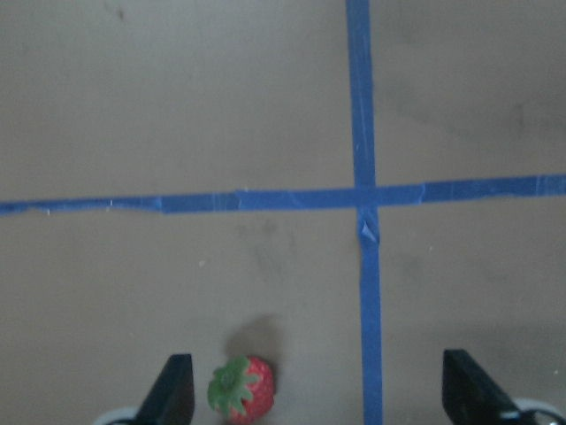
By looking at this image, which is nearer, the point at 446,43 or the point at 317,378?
the point at 446,43

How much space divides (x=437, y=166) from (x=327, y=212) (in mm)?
55

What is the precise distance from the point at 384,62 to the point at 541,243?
111 mm

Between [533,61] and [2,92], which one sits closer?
[533,61]

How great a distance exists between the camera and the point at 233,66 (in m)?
0.191

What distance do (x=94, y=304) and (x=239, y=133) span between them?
0.402 feet

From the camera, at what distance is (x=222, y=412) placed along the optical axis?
0.195m

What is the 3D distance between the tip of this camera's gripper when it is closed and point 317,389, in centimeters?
6.7

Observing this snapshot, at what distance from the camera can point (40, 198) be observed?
0.704ft

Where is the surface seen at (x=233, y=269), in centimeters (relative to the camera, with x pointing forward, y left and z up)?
(21.0, 2.6, -2.8)

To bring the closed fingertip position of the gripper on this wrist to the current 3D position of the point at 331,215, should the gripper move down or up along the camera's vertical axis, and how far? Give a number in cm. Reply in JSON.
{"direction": "up", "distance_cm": 5.7}

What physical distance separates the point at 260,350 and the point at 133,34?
0.169 meters

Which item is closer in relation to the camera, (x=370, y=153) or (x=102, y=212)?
(x=370, y=153)

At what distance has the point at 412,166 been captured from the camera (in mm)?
190

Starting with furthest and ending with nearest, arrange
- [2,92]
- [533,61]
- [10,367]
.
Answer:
1. [10,367]
2. [2,92]
3. [533,61]

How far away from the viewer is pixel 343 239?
20.0 centimetres

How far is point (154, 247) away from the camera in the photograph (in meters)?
0.213

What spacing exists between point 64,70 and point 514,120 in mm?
212

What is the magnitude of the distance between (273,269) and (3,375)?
0.573 ft

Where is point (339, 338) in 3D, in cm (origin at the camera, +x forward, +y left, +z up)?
(21.0, -2.8, -6.4)

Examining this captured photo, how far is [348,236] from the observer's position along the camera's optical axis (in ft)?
0.655

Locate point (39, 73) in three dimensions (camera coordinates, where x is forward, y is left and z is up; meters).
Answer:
(0.202, 0.121, 0.069)

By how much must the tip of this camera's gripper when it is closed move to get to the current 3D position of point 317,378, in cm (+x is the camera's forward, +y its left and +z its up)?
(5.6, -0.6, -2.9)

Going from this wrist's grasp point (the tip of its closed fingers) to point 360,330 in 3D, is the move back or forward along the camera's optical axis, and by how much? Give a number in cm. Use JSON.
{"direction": "forward", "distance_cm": 4.8}

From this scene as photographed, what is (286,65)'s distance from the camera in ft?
0.616

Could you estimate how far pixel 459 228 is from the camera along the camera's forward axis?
19.3 cm

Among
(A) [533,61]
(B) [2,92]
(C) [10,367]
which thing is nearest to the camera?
(A) [533,61]
